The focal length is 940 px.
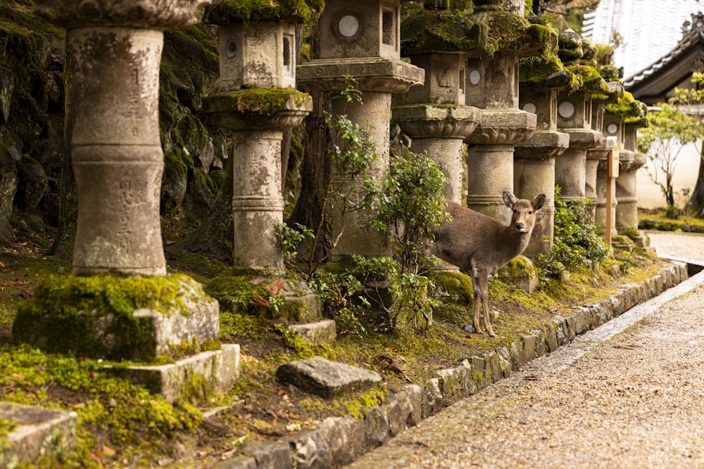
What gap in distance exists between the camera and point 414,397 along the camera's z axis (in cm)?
702

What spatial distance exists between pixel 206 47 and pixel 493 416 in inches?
378

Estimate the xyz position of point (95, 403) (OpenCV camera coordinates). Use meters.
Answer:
(-1.39, 0.92, 5.05)

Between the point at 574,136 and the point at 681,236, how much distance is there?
1506 cm

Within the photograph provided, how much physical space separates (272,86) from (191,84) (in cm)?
641

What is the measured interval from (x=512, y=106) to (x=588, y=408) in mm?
5738

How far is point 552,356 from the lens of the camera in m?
10.1

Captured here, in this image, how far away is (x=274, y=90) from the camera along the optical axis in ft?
24.1

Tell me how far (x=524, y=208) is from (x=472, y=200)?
240cm

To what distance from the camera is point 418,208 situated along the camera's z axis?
8617 mm

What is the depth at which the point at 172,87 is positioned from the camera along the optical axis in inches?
523

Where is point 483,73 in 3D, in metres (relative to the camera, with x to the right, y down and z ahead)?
(1.71, -2.10, 12.21)

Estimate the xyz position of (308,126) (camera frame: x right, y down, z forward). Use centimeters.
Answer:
(-53, -131, 1136)

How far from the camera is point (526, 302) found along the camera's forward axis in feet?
37.3

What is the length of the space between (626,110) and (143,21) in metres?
16.5

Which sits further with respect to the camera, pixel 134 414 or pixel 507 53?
pixel 507 53

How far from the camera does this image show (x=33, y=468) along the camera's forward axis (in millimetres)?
4301

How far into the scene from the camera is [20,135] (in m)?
11.2

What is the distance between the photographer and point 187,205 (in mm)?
12977

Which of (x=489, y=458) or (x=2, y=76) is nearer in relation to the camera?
(x=489, y=458)

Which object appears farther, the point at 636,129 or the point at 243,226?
the point at 636,129

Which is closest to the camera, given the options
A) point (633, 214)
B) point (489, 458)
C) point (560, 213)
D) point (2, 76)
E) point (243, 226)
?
point (489, 458)

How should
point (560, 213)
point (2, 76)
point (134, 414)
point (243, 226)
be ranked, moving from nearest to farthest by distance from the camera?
point (134, 414)
point (243, 226)
point (2, 76)
point (560, 213)
